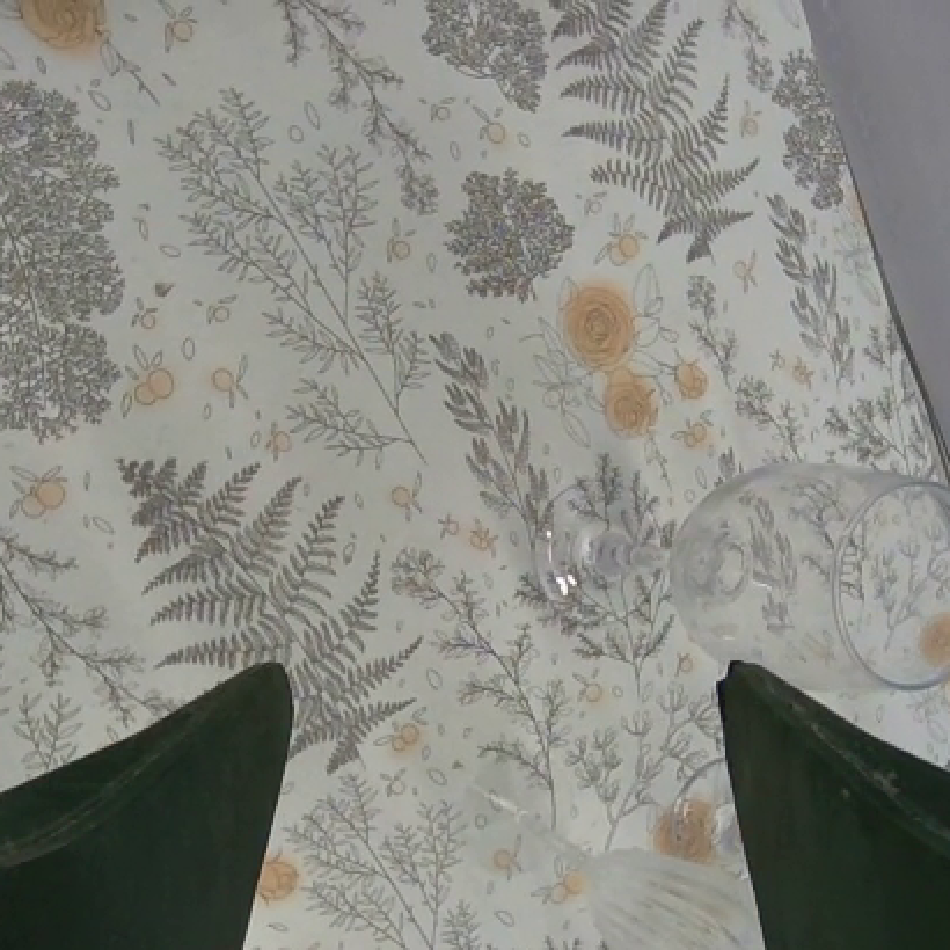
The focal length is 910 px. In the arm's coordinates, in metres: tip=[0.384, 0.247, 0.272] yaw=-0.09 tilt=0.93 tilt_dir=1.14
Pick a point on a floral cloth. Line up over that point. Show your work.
Floral cloth: at (212, 325)
Spot straight below the gripper: (265, 603)
Offset right in the picture ~ -0.021 m
Offset up in the picture ~ 0.114 m
Picture right, in the arm's axes = (cos(yaw), sin(yaw)) = (cos(-0.09), sin(-0.09)) = (0.996, -0.090)
Picture up, in the arm's axes = (-sin(yaw), cos(yaw)) = (0.090, 0.996)
Move = offset right * picture right + offset up * picture up = -0.021 * (0.996, -0.090) + 0.114 * (0.090, 0.996) = (-0.011, 0.115) m
Target = tip + move = (0.384, 0.247) + (-0.011, 0.115) = (0.373, 0.362) m
Length of the move = sqrt((-0.011)**2 + 0.115**2) = 0.116 m
Lined up before moving (within 0.02 m)? 0.116 >= 0.02, so no
